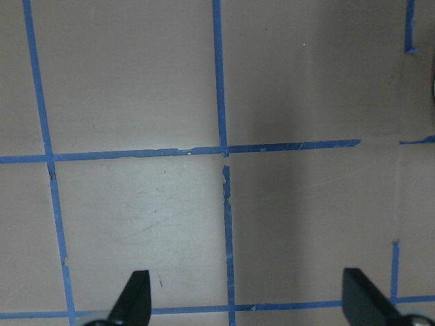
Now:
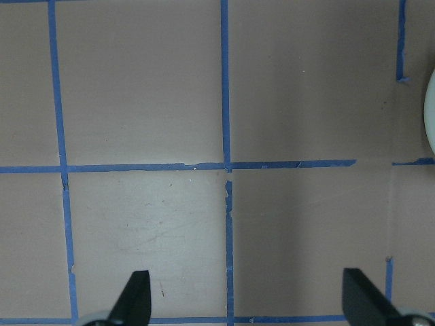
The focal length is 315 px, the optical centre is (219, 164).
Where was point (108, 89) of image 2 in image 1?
[92, 71]
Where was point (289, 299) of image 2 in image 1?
[292, 286]
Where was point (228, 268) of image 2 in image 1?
[228, 256]
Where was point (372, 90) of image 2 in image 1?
[379, 63]
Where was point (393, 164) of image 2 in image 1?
[400, 142]
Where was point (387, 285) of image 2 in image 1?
[393, 269]
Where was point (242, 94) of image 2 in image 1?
[237, 72]
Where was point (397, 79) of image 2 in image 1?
[406, 51]
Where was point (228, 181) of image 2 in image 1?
[225, 166]
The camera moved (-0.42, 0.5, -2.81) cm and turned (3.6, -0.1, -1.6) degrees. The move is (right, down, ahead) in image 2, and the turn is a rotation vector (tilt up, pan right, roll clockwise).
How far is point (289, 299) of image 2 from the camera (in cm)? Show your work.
Same point in image 1: (292, 286)
Lens distortion: small
With the camera's turn undone = (292, 286) rotated by (-3.6, 0.1, 1.6) degrees = (291, 311)
Shift in y = 311 - 299 = 12 px
Pixels from centre = 311 - 164 = 147 px
Depth = (focal length × move down - pixels from centre × move ahead) / shift = (315 × 0.5 - 147 × (-2.81)) / 12 = (157.5 - (-413.07)) / 12 = 570.57 / 12 = 47.5 cm
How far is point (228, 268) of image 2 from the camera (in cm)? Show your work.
Same point in image 1: (228, 256)
Lens distortion: small
With the camera's turn undone = (228, 256) rotated by (-3.6, 0.1, 1.6) degrees = (226, 278)
Shift in y = 278 - 268 = 10 px
Pixels from centre = 278 - 164 = 114 px
Depth = (focal length × move down - pixels from centre × move ahead) / shift = (315 × 0.5 - 114 × (-2.81)) / 10 = (157.5 - (-320.34)) / 10 = 477.84 / 10 = 47.8 cm
